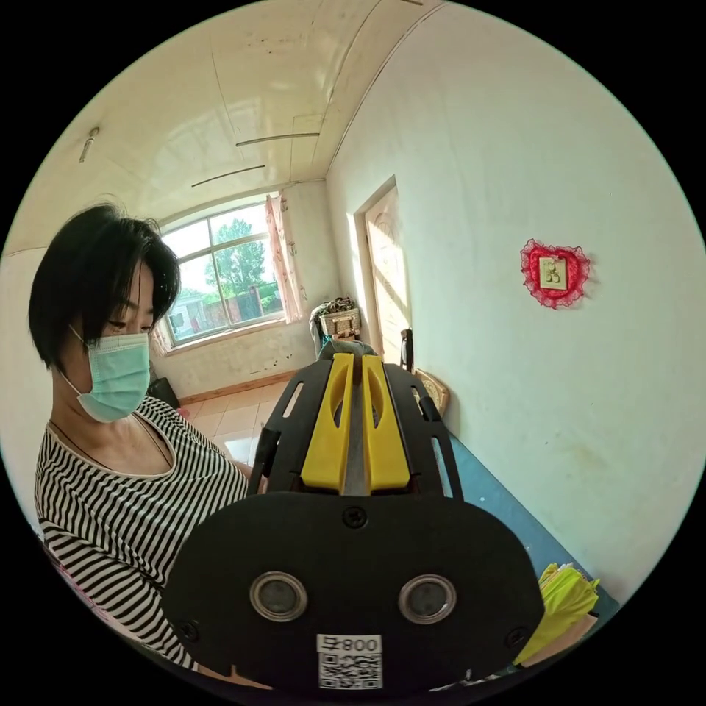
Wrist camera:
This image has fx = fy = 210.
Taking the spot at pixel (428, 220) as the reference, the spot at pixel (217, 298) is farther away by 7.4 feet.
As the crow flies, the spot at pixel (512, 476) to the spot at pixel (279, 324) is 12.7 feet.
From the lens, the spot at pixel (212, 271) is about 10.4 feet away.
